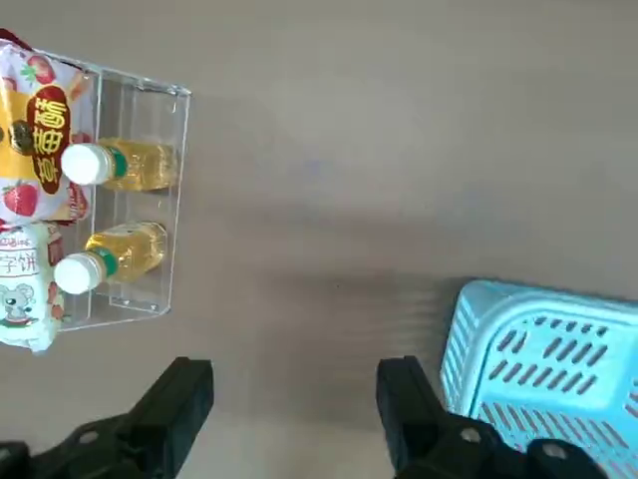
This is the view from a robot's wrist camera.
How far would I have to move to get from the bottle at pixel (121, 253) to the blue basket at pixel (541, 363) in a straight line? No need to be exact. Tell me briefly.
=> Estimated: 588mm.
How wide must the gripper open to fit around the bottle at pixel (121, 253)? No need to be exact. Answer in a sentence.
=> My estimate is 64mm.
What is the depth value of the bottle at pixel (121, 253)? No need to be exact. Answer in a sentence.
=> Its depth is about 445mm.
